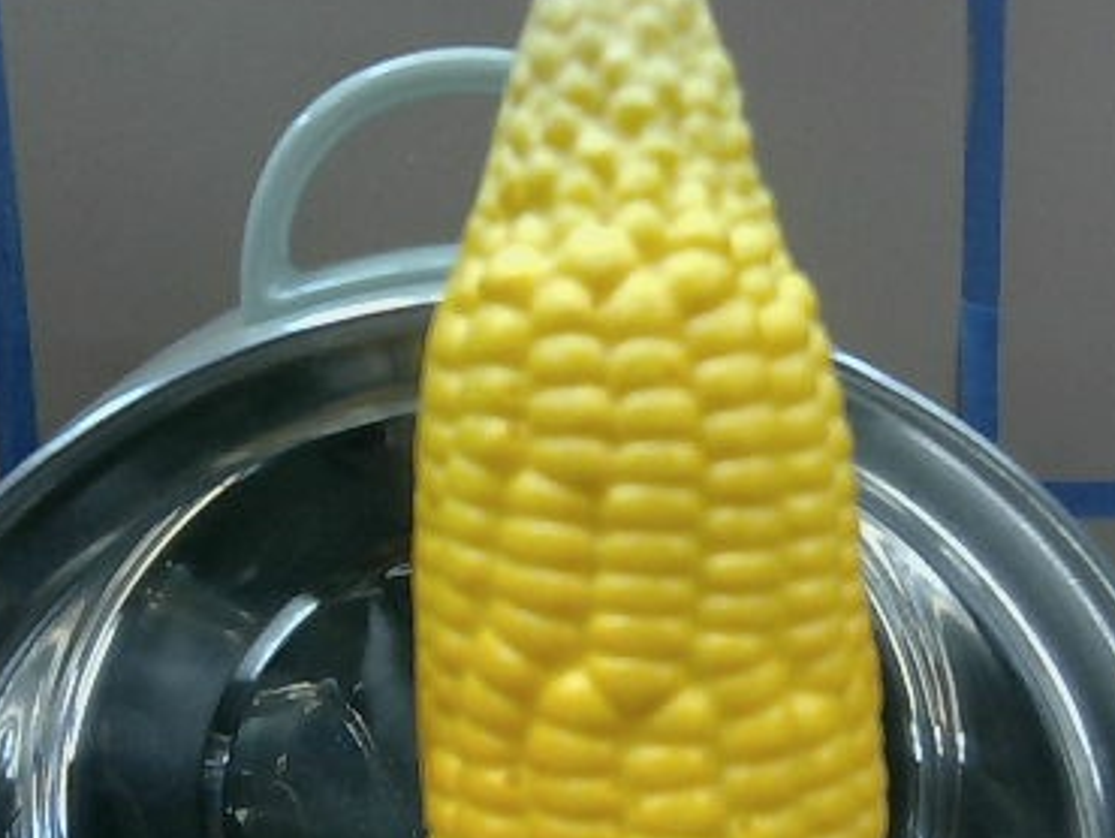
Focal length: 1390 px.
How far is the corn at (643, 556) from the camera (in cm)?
12.3
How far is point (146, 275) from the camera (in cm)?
33.0
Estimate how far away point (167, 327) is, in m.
0.333
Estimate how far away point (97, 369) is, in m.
0.333
